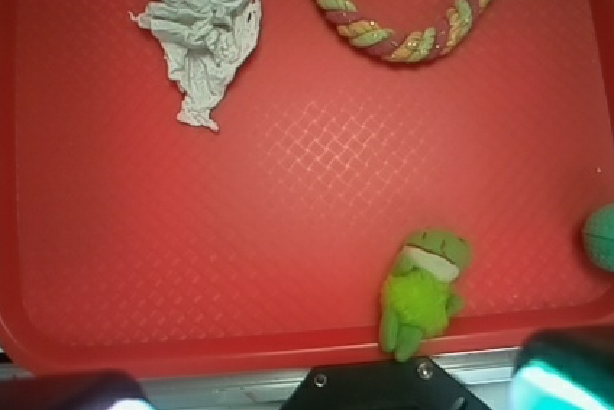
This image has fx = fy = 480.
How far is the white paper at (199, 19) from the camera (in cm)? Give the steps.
True size ~ 7.2 cm
Edge pixels: (150, 2), (257, 41)
Size in pixels = sqrt((257 - 150)**2 + (41 - 2)**2) = 114 px
Distance = focal length * true size / size in pixels = 480 * 7.2 / 114 = 30.3 cm
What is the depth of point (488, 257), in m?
0.29
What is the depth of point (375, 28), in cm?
28.9
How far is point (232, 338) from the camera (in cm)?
28.1
